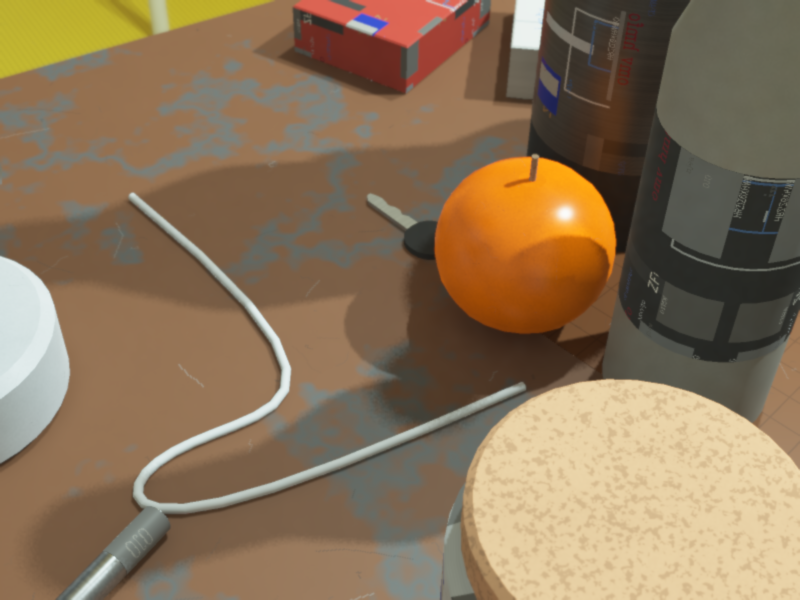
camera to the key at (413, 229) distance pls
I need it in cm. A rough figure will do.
47
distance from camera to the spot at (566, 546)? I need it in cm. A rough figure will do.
24
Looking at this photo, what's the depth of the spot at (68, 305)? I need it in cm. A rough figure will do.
43
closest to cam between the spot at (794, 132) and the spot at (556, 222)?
spot at (794, 132)
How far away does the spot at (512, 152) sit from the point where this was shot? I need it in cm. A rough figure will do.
51
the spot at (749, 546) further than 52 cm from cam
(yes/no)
no
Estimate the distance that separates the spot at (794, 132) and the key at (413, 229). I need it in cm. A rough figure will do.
20
